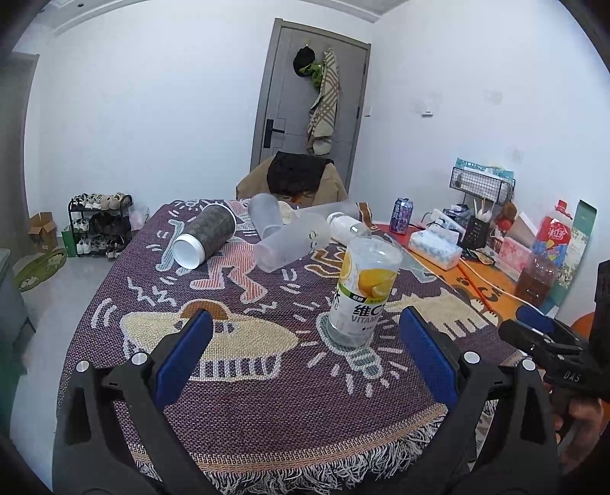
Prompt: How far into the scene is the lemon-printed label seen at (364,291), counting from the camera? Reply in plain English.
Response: It's about 23.7 cm away.

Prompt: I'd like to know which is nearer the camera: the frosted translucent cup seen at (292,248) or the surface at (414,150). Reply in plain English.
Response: The frosted translucent cup seen at (292,248) is closer.

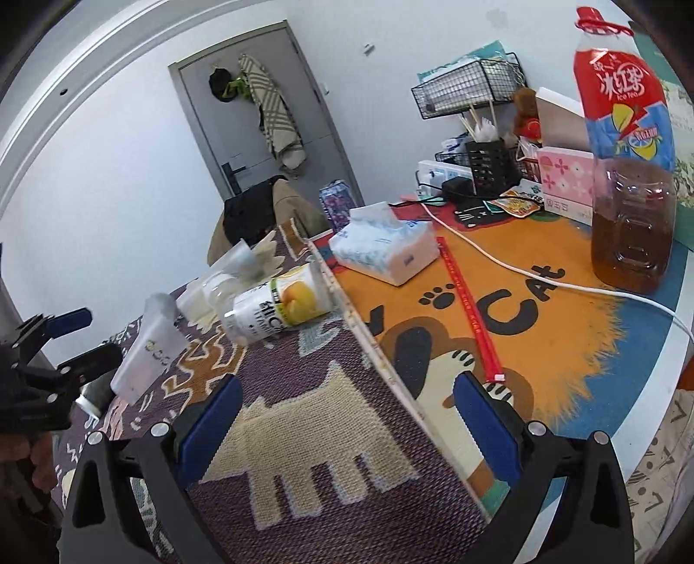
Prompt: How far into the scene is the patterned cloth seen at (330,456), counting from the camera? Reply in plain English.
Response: It's about 16.9 cm away.

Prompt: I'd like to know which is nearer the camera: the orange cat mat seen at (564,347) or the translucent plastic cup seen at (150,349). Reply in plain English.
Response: The orange cat mat is closer.

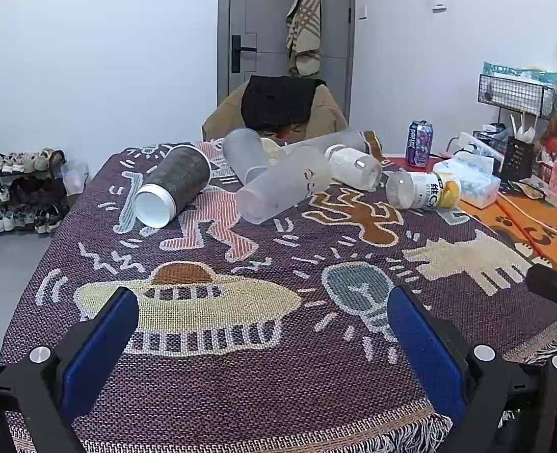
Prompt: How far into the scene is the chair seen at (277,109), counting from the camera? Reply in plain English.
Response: It's about 116.9 cm away.

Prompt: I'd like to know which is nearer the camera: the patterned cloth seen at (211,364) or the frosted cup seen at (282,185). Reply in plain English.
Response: The patterned cloth is closer.

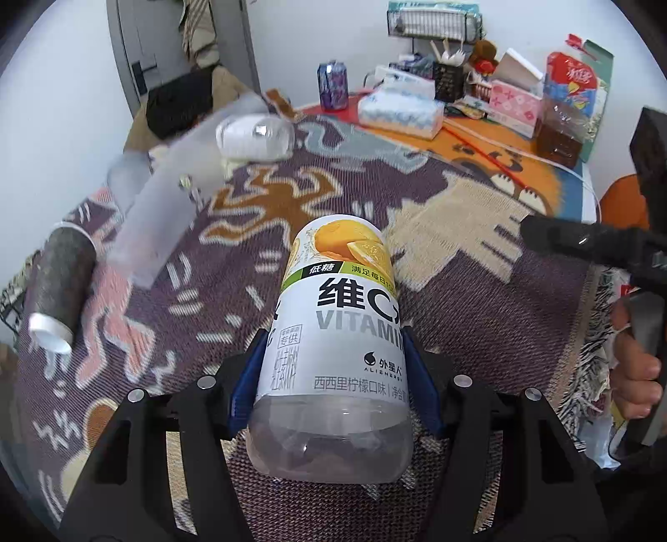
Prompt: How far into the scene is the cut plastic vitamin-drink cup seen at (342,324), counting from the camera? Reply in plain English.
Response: It's about 8.8 cm away.

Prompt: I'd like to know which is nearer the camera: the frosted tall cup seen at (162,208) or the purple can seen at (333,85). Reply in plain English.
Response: The frosted tall cup is closer.

